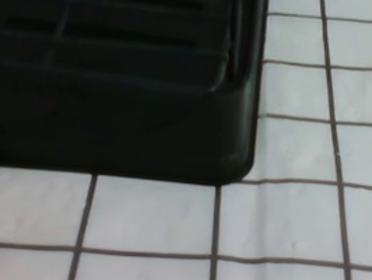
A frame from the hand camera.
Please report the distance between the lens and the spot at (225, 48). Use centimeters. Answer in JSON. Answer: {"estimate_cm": 35.5}
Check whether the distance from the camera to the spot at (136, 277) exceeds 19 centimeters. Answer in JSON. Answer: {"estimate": true}
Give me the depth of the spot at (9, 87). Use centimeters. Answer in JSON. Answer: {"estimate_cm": 34.3}
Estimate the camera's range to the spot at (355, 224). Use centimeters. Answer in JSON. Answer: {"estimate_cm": 35.3}
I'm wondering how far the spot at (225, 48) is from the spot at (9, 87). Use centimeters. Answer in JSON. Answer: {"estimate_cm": 9.0}
